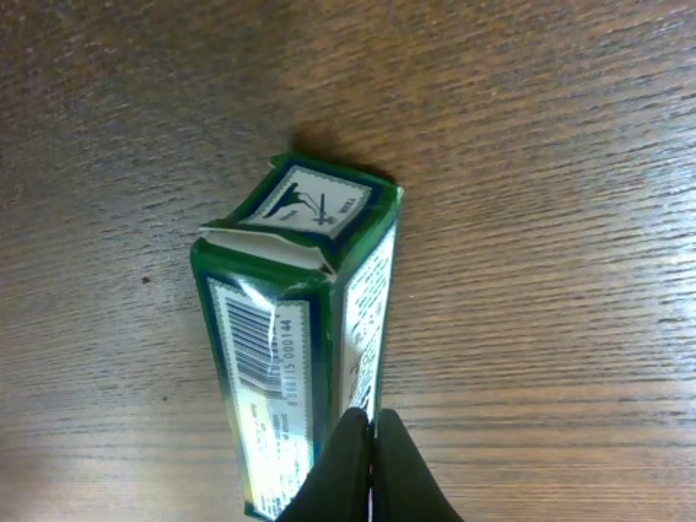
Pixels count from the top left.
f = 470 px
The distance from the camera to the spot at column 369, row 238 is 3.3 inches.
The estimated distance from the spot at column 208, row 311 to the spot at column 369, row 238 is 1.3 inches.
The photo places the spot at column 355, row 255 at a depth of 3.2 inches.
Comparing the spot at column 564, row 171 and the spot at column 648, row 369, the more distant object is the spot at column 648, row 369.
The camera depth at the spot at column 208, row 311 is 3.4 inches.
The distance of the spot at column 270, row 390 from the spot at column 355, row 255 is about 1.3 inches.
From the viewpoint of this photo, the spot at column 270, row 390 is 3.6 inches away.
